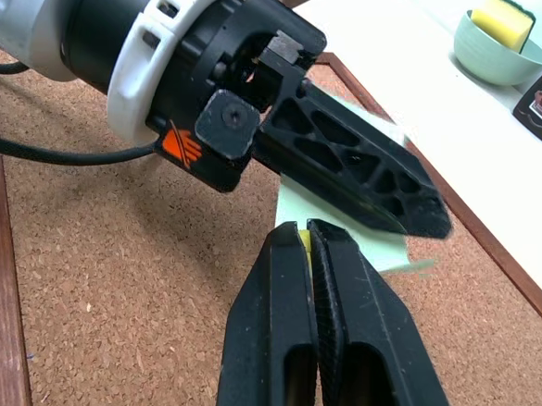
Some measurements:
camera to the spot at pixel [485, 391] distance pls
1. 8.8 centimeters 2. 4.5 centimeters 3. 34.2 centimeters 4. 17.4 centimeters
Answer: 4.
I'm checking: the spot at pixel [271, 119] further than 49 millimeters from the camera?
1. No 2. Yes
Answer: 2.
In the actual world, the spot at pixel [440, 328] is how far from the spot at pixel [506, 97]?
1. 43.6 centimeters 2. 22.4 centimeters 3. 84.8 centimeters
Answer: 1.
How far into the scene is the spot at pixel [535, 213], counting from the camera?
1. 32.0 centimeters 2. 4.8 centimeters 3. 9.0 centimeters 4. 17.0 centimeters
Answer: 1.
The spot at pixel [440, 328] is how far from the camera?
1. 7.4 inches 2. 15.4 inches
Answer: 1.
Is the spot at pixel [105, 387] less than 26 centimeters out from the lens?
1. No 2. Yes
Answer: 2.
